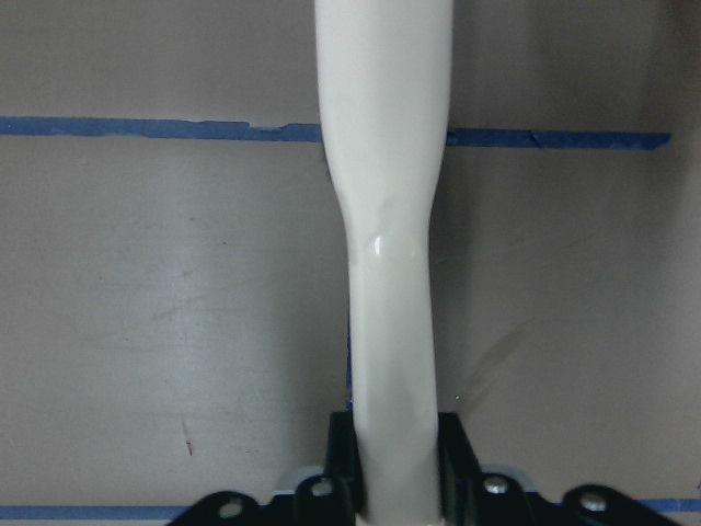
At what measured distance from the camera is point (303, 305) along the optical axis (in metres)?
0.32

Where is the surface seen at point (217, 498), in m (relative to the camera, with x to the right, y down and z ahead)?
(-0.030, 0.050, 0.108)

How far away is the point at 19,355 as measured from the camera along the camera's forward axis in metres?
0.31

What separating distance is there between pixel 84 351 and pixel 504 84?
0.30 meters

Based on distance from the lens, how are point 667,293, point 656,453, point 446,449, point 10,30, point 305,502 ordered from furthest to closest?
point 656,453, point 667,293, point 10,30, point 446,449, point 305,502

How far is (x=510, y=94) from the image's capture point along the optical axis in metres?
0.29

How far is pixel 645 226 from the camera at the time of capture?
1.031ft

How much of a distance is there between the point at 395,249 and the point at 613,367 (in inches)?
10.03

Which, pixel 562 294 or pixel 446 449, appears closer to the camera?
pixel 446 449

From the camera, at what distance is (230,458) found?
1.092 feet

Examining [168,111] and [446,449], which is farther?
[168,111]

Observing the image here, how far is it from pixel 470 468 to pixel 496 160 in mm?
216

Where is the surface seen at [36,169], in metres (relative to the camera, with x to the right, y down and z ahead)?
(-0.183, -0.053, 0.290)

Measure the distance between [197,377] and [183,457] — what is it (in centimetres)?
5.7

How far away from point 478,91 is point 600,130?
0.252 ft

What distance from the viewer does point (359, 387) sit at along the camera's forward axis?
0.15 m

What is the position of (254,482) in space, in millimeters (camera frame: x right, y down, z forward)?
(-69, 145, 337)

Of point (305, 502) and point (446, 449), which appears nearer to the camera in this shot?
point (305, 502)

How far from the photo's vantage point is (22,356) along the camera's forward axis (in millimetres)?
312

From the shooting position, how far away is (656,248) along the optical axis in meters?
0.32

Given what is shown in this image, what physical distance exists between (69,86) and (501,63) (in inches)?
9.47

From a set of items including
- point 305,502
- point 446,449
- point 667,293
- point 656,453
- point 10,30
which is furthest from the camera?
point 656,453

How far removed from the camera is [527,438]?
1.121ft
